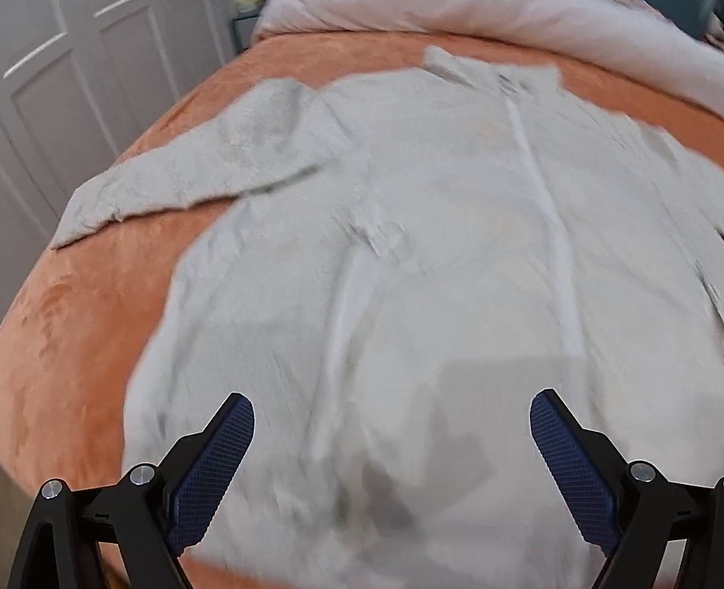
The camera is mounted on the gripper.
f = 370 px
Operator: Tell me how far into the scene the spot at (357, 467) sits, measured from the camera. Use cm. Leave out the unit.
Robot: 16.6
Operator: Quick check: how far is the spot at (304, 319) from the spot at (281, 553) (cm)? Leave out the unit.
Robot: 13.8
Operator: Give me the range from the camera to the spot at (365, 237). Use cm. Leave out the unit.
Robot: 25.5
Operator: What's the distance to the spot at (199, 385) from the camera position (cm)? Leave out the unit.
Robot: 20.9
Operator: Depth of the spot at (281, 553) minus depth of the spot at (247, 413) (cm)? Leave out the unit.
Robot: 5.0
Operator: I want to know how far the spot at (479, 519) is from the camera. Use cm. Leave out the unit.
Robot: 14.5
